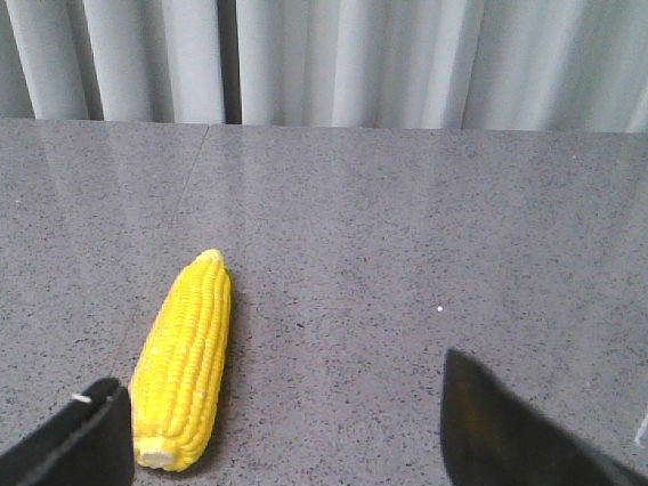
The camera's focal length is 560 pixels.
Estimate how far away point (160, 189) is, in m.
0.571
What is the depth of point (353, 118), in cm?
71.4
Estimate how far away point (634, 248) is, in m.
0.487
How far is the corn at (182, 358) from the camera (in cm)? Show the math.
Real size ≈ 4.8 cm
Edge pixels: (141, 352), (222, 365)
Apparent size = √((222 - 141)² + (365 - 352)²) = 82 px
Depth = focal length × real size / apparent size = 560 × 4.8 / 82 = 32.8 cm
